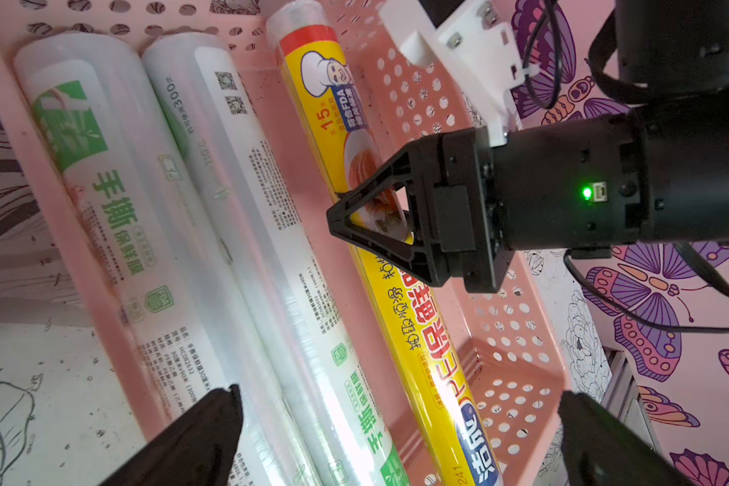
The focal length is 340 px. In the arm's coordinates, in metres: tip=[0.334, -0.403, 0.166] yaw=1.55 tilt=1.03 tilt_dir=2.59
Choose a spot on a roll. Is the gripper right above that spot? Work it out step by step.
Roll: at (85, 85)
Going straight down, the gripper lands at: (267, 385)
Offset right in the image ≈ -0.098 m
Offset up in the image ≈ 0.119 m
Image right, in the arm's axes = (cos(yaw), sin(yaw)) = (cos(1.55), sin(1.55)) = (0.021, 1.000)
Image up, in the arm's axes = (-sin(yaw), cos(yaw)) = (-1.000, 0.021)
Move = offset right * image right + offset up * image up = -0.098 * (0.021, 1.000) + 0.119 * (-1.000, 0.021) = (-0.121, -0.096) m
New position = tip + move = (0.334, -0.403) + (-0.121, -0.096) = (0.213, -0.499) m
Distance to move = sqrt((-0.121)^2 + (-0.096)^2) = 0.154 m
Lined up (within 0.02 m)? 0.154 >= 0.02, so no
